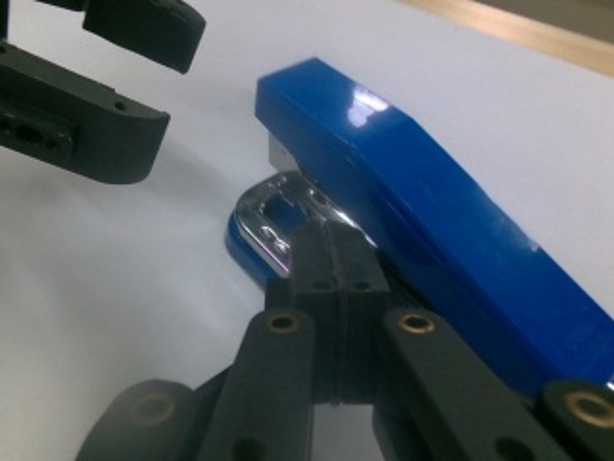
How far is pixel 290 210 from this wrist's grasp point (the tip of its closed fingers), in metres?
0.027

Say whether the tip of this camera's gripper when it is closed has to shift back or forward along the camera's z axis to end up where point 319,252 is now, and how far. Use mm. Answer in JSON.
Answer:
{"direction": "back", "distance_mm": 28}

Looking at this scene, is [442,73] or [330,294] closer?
[330,294]

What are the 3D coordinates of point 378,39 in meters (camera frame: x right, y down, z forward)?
(0.045, -0.121, 0.266)

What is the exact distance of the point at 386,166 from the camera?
0.101 metres

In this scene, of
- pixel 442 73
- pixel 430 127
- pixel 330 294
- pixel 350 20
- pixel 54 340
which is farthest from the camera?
pixel 350 20

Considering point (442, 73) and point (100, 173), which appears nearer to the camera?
point (100, 173)

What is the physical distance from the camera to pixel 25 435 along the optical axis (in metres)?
0.107

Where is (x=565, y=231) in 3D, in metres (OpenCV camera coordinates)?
(0.096, 0.000, 0.159)

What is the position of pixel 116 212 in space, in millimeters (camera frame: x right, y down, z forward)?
(-76, -7, 162)

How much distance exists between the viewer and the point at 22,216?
0.524 feet

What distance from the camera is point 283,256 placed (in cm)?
12.0

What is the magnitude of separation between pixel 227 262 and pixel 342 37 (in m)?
0.189

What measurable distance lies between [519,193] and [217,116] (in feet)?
0.464

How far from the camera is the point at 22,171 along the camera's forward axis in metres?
0.177

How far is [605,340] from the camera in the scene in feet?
0.290

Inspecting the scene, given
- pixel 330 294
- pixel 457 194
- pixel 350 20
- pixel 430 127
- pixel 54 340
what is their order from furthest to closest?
pixel 350 20
pixel 430 127
pixel 54 340
pixel 457 194
pixel 330 294

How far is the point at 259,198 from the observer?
5.67 inches

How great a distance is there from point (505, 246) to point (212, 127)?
0.148 meters

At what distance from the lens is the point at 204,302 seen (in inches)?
5.33

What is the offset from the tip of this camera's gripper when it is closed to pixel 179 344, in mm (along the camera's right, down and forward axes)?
(-42, 29, 13)

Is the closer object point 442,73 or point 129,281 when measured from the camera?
point 129,281

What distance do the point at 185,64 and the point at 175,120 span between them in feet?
0.171

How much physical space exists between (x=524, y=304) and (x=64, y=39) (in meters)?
0.307

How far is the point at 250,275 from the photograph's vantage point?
0.464ft

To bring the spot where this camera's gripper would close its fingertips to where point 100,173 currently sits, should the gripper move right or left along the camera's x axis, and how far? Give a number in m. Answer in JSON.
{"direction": "left", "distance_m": 0.054}

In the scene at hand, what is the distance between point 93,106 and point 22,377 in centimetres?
8.4
